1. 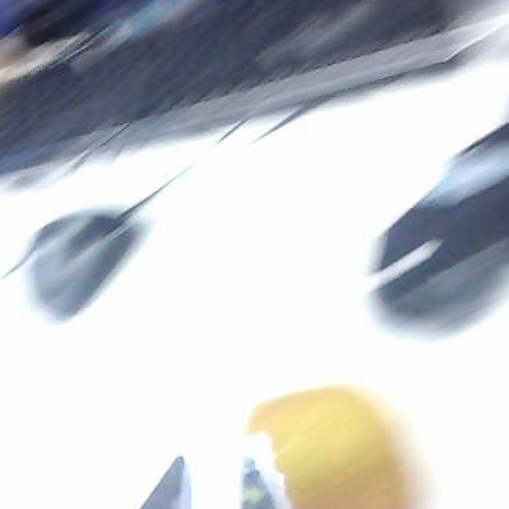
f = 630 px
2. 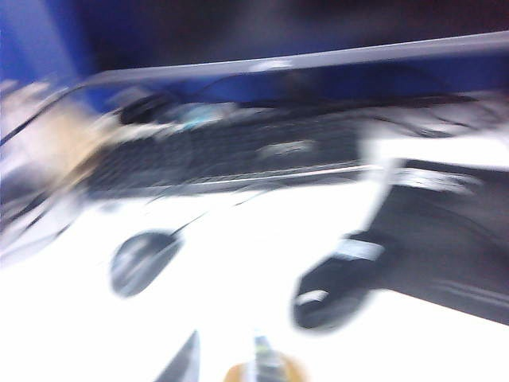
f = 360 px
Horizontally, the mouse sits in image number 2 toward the left.
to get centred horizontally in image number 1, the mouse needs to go right.
